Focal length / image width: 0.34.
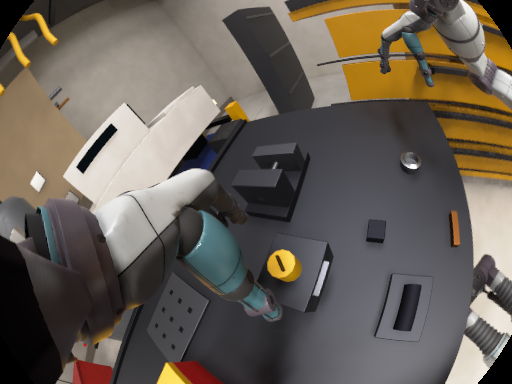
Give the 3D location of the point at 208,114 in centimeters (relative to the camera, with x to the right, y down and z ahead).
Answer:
(-59.9, -97.7, 202.5)

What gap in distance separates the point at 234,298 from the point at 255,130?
2.579ft

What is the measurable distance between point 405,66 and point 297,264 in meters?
0.914

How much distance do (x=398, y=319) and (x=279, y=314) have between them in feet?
0.729

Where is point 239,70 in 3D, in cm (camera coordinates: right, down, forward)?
(-39.0, -287.1, 348.0)

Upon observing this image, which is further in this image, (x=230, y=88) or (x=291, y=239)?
(x=230, y=88)

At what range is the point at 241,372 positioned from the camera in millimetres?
237

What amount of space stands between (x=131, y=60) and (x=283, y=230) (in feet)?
13.142

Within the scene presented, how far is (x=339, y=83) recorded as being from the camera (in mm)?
2410

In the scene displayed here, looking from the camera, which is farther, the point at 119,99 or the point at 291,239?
the point at 119,99

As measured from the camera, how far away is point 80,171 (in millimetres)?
968

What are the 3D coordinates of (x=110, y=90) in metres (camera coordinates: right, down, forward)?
(-2.567, -1.791, 1.990)

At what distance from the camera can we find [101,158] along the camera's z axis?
1130mm

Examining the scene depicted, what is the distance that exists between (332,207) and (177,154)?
5.780 feet

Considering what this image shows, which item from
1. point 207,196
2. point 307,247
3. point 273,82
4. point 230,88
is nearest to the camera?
point 207,196

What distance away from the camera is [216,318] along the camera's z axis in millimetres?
350

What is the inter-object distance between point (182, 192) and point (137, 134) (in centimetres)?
179.8

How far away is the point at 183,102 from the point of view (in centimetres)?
172.4

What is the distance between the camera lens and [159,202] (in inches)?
3.14

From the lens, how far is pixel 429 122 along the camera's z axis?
0.341 metres

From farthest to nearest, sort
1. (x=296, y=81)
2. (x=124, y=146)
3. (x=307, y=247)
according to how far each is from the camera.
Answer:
(x=296, y=81) → (x=124, y=146) → (x=307, y=247)

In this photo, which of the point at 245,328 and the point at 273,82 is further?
the point at 273,82

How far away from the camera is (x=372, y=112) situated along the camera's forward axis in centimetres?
49.6
